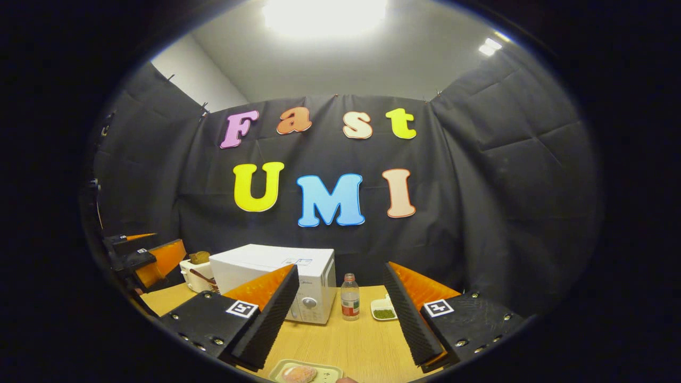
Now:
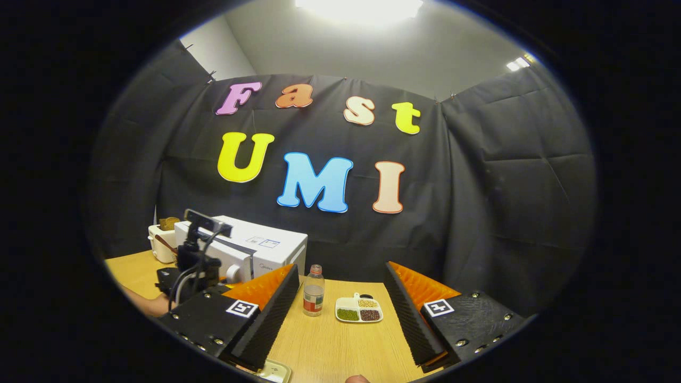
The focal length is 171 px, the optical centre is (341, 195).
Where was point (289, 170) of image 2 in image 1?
[304, 193]
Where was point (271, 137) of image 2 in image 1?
[281, 164]
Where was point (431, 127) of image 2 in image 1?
[426, 128]
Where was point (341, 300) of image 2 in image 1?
[375, 302]
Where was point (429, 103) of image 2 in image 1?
[419, 104]
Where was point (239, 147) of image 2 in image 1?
[252, 178]
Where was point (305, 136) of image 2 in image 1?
[312, 158]
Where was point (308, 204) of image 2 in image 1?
[328, 222]
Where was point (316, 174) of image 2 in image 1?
[330, 193]
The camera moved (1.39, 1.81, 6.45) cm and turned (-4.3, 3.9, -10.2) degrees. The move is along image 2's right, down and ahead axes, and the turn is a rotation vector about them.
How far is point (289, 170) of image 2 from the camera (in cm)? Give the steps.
Same point in image 1: (304, 193)
Lens distortion: small
Corrected for the turn = (304, 193) rotated by (4.3, -3.9, 10.2) degrees = (294, 172)
Parallax in x = 294 − 289 = 5 px, too small to triangulate
Depth ≈ 82.2 cm
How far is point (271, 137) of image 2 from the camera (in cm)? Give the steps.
Same point in image 1: (281, 164)
Lens distortion: too large to triangulate
Depth ≈ 82.1 cm
